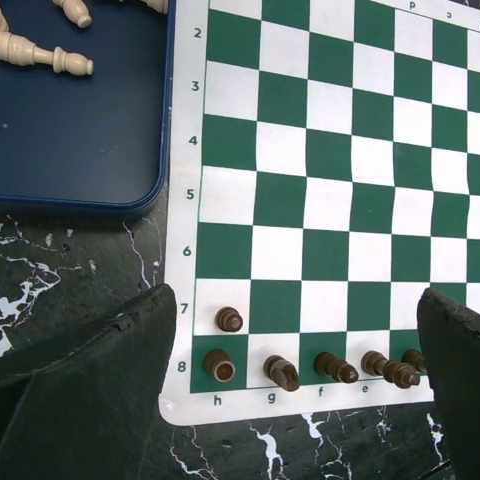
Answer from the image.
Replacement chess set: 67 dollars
Input: Distance the end effector must still advance to draw level with the blue tray at (x=16, y=140)? Round it. Tell me briefly.
Output: That'd be 12 centimetres.
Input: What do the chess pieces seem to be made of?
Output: Probably wood
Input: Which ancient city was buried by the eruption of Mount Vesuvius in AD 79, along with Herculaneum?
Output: Pompeii was buried by that eruption.
Input: In this wrist-cam shot, is the blue tray at (x=16, y=140) right of the fingers? Write 1 for yes and 0 for no.
Output: 0
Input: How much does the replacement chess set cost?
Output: The replacement chess set costs 67 dollars.
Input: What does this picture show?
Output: A gripper is over a green and white chessboard with dark brown pieces along its near edge, beside a blue tray holding light-coloured pieces on a dark marbled surface.
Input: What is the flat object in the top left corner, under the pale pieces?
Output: A dark blue tray
